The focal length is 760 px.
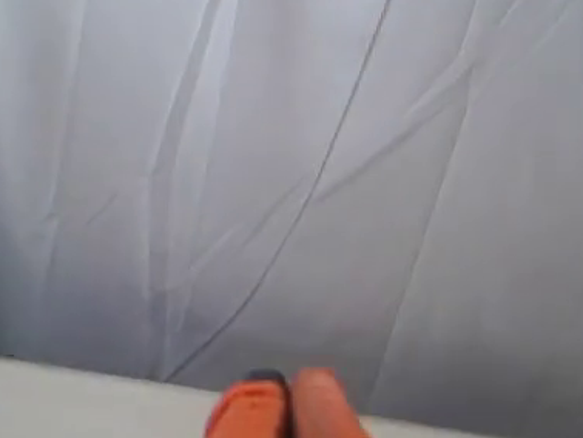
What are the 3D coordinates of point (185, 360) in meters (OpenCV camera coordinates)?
(-0.123, 0.164, 0.880)

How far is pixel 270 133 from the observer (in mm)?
796

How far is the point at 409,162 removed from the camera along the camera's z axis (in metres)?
0.822

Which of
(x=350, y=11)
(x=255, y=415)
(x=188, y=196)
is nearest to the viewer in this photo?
(x=255, y=415)

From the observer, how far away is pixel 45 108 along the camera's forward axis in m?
0.772

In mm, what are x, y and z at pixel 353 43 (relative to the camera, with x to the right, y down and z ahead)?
(63, -177, 769)

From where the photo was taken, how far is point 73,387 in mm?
690

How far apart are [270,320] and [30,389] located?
29.2 centimetres

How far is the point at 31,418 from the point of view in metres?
0.629

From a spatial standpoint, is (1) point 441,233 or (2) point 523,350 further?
(2) point 523,350

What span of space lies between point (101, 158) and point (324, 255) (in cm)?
26.5

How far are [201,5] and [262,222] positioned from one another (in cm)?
23.6

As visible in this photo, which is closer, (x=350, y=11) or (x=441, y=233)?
(x=350, y=11)

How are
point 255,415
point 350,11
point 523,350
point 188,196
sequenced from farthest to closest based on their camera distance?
1. point 523,350
2. point 188,196
3. point 350,11
4. point 255,415

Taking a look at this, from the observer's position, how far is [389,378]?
0.917m

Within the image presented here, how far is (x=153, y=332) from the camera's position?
2.834 feet

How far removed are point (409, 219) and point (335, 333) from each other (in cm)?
16.1

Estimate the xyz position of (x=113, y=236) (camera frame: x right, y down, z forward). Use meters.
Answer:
(-0.194, 0.019, 0.822)

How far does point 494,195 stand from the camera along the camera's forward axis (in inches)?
33.26

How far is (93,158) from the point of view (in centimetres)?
79.2

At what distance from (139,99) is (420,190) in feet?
1.036

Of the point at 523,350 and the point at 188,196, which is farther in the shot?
the point at 523,350

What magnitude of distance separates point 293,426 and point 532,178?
794mm
